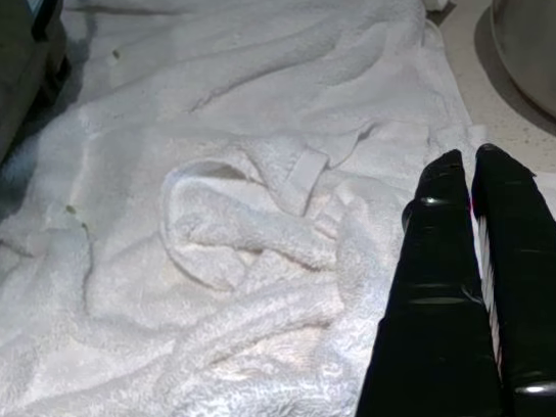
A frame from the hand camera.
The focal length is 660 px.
the depth at pixel (501, 79) in centimeters? A rough figure will do. Don't use digits.
=> Forty-seven centimetres.
Now find how far pixel (261, 146) is from pixel (501, 79). [centimeters] A rough figure will do. Don't use digits.
=> Nineteen centimetres.
From the viewpoint of this shot, is pixel (364, 270) under 16 centimetres away? (Y/N)
=> N.
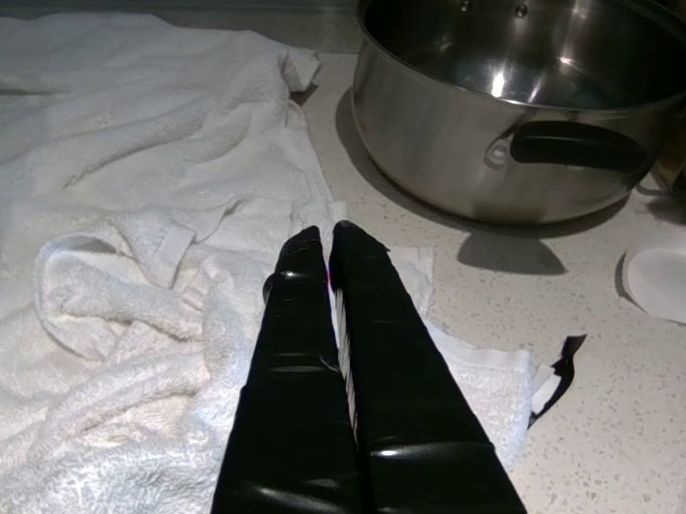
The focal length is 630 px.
the depth at pixel (173, 28) in centimeters? A rough figure will do. Don't use digits.
=> Fifty-nine centimetres.
Now find how far pixel (207, 401) is from pixel (173, 28). [centimeters] A rough figure will do. Don't use digits.
=> Forty-two centimetres.
From the viewpoint of this shot, is pixel (22, 367) under 40 centimetres away? (Y/N)
=> Y.
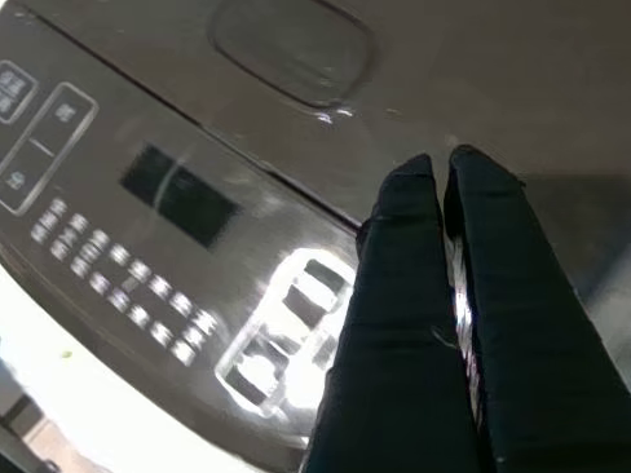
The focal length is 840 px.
the depth at pixel (215, 420) in centimeters? A rough figure will do. Don't use digits.
=> Twenty-six centimetres.
Now find how far pixel (39, 151) is from pixel (215, 420). [centimeters] A rough figure will do. Don't use digits.
=> Twelve centimetres.
From the viewpoint of this shot, is pixel (201, 113) under 53 centimetres away? (Y/N)
=> Y.
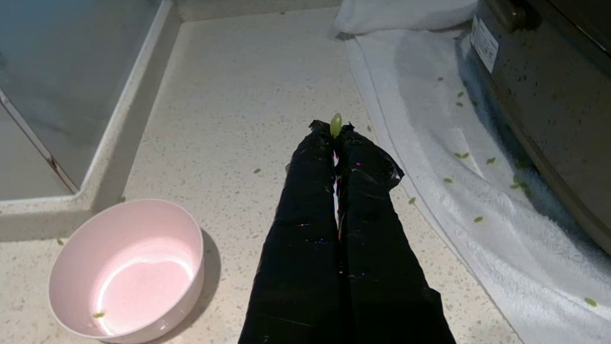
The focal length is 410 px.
the depth at pixel (82, 229) in centimeters? A rough figure will do. Don't use digits.
=> Thirty-three centimetres.
Now find how far pixel (519, 72) is from pixel (82, 229). [centimeters] A rough figure will do. Don't use digits.
=> Thirty-eight centimetres.
From the viewpoint of this shot, is pixel (185, 117) under 19 centimetres away? (Y/N)
=> N.
